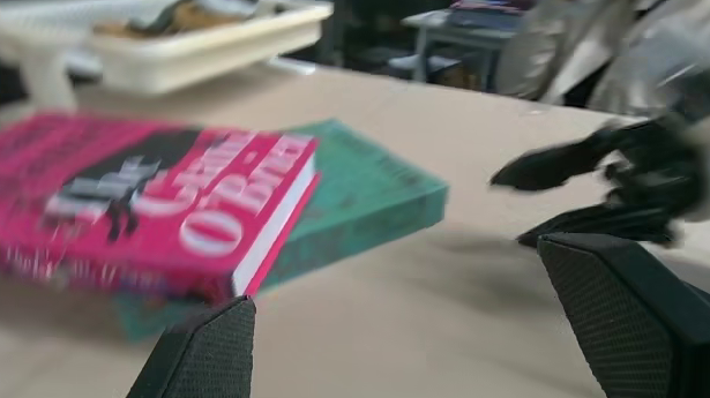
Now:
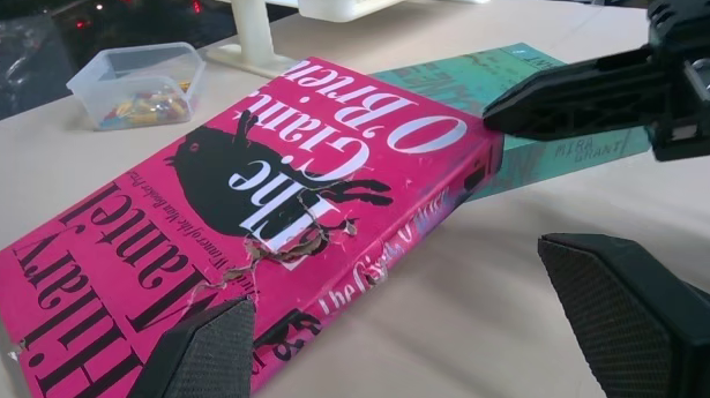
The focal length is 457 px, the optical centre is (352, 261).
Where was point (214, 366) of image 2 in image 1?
on the gripper
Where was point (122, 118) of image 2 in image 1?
out of view
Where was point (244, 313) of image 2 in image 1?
on the gripper
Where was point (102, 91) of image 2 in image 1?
out of view
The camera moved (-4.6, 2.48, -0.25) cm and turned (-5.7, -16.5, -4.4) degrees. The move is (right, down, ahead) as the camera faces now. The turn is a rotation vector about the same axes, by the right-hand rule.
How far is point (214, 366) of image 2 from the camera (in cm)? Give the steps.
Same point in image 1: it moves with the camera, so can't triangulate
Estimated depth ≈ 8.2 cm
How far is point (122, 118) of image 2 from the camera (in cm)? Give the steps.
Same point in image 1: out of view, so can't triangulate
Estimated depth ≈ 44.7 cm
